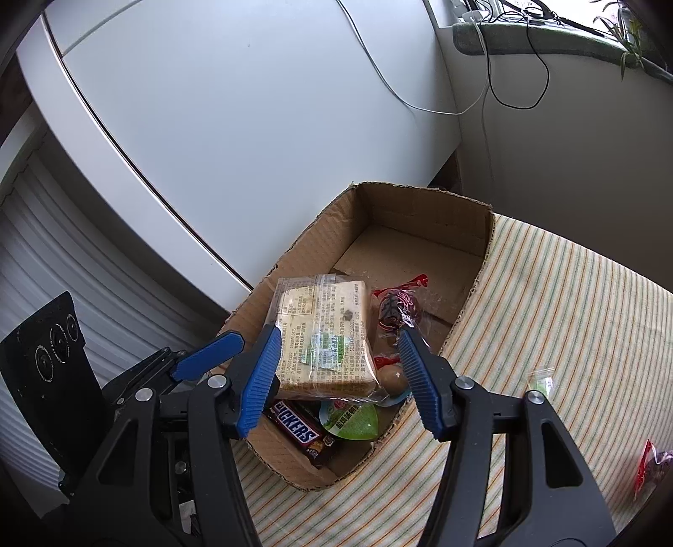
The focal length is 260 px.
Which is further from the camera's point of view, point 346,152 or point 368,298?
point 346,152

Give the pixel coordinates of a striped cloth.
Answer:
(568, 303)

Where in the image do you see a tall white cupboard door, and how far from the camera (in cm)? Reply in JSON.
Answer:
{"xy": [236, 110], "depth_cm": 22.0}

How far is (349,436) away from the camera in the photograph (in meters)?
0.158

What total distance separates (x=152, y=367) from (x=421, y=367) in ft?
0.605

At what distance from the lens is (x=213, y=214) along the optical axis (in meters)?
0.249

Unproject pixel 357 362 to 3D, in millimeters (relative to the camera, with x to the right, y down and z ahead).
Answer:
(14, 68, 171)

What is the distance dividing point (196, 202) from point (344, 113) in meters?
0.228

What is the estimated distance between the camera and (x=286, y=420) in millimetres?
184

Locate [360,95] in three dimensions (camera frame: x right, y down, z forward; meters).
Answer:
(0.033, -0.250, 0.321)

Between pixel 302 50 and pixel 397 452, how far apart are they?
16.73 inches

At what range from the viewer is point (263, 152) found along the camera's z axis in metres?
0.263

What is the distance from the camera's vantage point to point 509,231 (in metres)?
0.234

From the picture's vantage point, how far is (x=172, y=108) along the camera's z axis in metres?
0.174

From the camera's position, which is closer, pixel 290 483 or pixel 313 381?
pixel 290 483

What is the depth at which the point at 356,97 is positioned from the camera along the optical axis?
31.9cm

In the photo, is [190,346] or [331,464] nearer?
[331,464]

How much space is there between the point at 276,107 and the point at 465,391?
1.005 feet

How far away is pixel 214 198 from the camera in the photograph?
24.3 centimetres
